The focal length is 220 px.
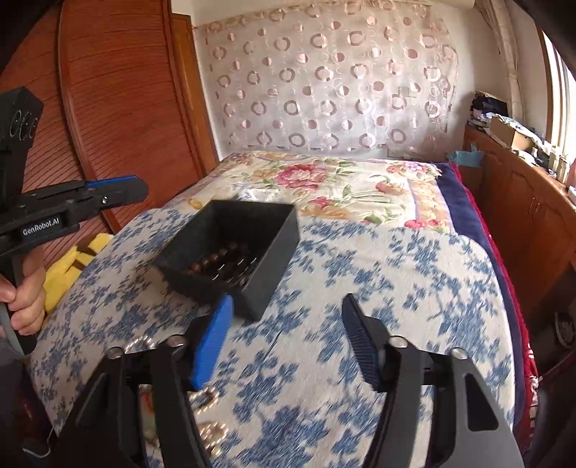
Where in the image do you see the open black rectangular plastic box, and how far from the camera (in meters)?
(277, 248), 0.218 meters

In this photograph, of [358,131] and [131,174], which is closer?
[131,174]

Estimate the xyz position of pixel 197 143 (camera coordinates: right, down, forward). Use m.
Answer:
(-0.573, -0.640, 1.244)

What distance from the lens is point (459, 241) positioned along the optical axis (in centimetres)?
24.1

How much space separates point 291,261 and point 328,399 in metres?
0.162

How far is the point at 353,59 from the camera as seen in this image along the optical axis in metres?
1.286

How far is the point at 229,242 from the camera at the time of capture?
306 millimetres

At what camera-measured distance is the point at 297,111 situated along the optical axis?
174.4 centimetres

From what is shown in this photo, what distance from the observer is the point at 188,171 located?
121.2cm

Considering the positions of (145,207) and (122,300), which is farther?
(145,207)

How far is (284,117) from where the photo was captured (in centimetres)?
181.5

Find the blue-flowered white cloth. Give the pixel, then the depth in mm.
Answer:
(396, 288), 211 mm

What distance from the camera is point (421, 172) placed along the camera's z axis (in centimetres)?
100.9

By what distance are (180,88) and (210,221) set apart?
4.024 feet

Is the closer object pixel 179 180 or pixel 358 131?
pixel 179 180

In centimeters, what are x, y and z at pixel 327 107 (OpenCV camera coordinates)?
(35.2, -117.9, 164.5)

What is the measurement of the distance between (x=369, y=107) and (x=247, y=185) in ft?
4.327

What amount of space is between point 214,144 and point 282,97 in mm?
920

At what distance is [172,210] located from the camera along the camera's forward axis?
1.375 ft
